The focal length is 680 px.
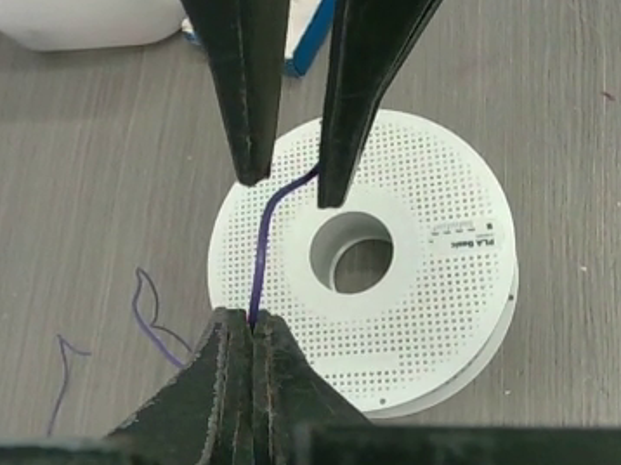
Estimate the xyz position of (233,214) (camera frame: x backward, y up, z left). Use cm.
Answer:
(-46.9, 1.3, 5.4)

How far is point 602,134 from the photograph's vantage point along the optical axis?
0.48 meters

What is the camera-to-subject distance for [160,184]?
0.58 meters

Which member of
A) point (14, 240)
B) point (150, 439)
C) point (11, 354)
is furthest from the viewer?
point (14, 240)

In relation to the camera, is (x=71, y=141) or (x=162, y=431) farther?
(x=71, y=141)

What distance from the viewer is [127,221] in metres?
0.58

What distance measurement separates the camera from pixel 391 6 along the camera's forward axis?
116 millimetres

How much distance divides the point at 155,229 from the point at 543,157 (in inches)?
12.08

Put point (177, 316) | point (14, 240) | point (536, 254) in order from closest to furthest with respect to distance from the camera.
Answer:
point (536, 254)
point (177, 316)
point (14, 240)

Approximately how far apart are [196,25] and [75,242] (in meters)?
0.50

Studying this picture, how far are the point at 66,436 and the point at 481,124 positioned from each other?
0.40 metres

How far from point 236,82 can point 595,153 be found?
0.40 meters

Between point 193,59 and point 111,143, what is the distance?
10.5 centimetres

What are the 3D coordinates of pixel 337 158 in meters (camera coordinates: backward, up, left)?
(-0.150, 0.016, -0.006)

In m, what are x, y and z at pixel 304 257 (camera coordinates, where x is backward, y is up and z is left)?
(-0.445, -0.016, 0.005)

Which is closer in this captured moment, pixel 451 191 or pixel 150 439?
pixel 150 439

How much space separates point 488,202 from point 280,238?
0.439ft

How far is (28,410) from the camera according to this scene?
54.7 centimetres

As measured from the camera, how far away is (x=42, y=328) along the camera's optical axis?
0.57 metres

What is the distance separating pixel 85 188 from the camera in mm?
601

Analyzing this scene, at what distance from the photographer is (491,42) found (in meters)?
0.53

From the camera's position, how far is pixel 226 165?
0.56 metres

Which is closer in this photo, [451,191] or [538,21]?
[451,191]
